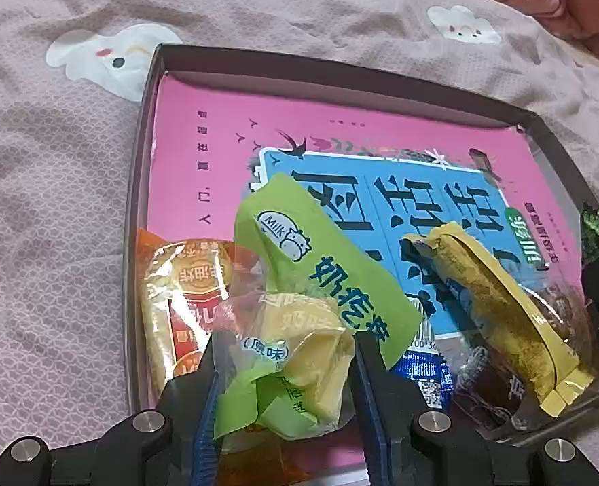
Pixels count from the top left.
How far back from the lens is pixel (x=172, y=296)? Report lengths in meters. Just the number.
0.134

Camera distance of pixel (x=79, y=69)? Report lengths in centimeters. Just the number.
20.9

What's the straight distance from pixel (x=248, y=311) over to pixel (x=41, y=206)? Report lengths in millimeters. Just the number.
112

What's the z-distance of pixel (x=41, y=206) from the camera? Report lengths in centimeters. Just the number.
15.8

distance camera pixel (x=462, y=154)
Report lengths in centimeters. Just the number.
27.6

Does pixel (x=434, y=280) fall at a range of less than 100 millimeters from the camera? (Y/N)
N.

